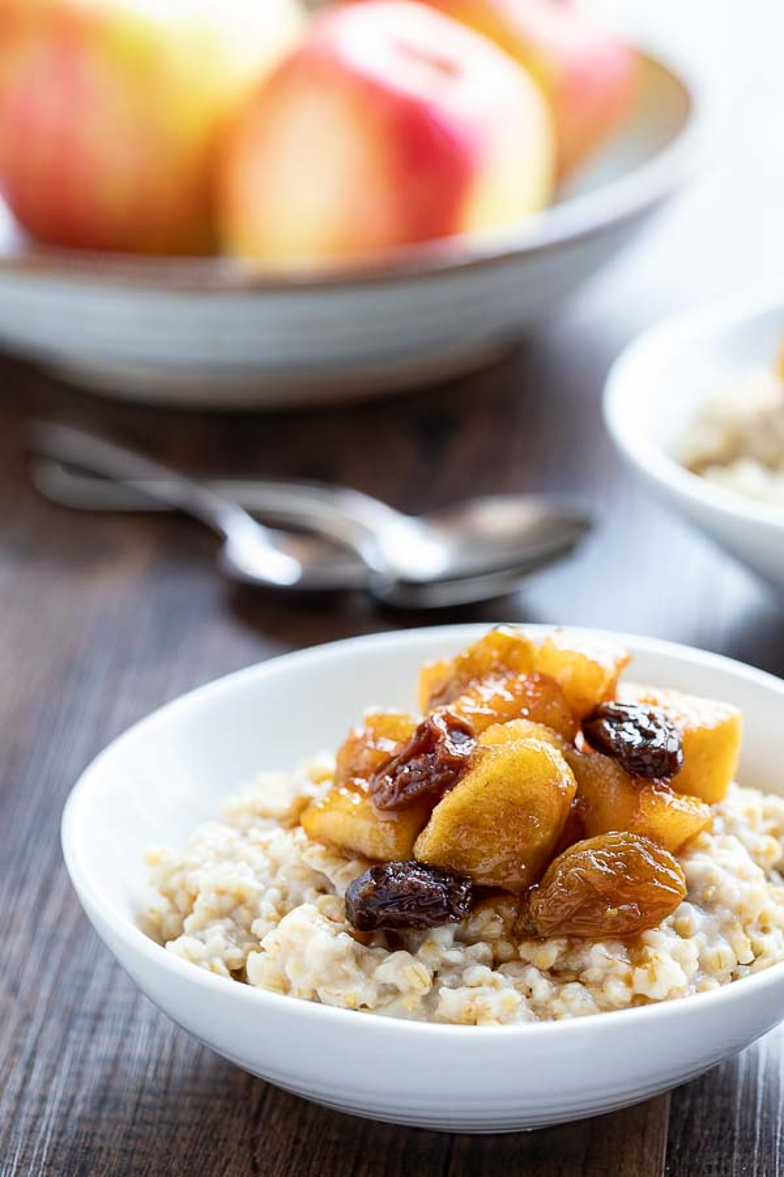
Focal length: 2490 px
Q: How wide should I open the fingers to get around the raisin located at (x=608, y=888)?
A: ~0.6 inches
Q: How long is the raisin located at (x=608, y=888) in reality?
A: ~1.0 inches
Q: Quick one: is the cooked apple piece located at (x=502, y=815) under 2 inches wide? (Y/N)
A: Y
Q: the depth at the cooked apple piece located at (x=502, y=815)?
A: ~16.1 inches
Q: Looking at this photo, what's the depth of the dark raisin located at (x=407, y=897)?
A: ~15.8 inches
